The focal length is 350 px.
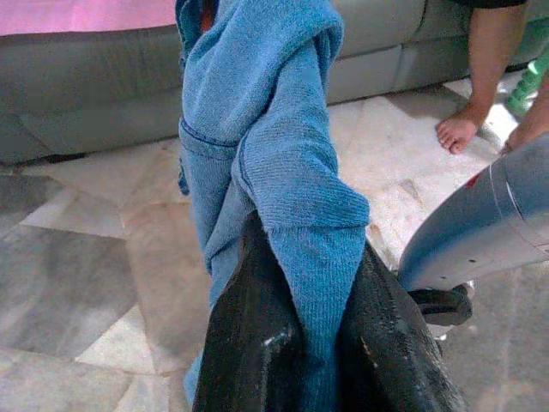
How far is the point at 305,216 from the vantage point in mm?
63

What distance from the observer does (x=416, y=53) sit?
1051 mm

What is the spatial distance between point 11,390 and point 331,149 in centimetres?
92.6

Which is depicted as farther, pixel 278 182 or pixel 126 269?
pixel 126 269

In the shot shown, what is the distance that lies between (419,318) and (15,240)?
1108 millimetres

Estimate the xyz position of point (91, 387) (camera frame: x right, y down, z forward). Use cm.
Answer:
(-38.1, 37.3, 70.4)

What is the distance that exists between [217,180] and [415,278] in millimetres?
383

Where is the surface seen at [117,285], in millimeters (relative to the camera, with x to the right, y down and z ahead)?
(-386, 192, 831)

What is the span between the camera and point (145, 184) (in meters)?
1.00

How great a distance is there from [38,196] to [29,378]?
0.50m

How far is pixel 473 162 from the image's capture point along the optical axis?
3.427 ft

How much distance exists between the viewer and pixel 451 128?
1081 mm

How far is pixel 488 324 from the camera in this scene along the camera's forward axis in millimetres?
776

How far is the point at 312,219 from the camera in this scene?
63 millimetres

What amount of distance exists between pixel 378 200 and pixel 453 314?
56.2 cm

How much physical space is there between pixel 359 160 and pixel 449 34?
45.0 cm

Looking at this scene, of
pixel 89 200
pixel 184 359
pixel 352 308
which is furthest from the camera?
pixel 89 200

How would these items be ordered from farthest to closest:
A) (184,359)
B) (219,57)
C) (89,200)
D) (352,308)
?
(89,200) → (184,359) → (219,57) → (352,308)

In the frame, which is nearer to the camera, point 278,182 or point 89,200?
point 278,182

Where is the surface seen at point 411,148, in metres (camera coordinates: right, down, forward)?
(0.420, -0.179, 1.075)

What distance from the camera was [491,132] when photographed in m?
1.12

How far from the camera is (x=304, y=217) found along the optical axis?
6.3 centimetres

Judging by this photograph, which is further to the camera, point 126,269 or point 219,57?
point 126,269
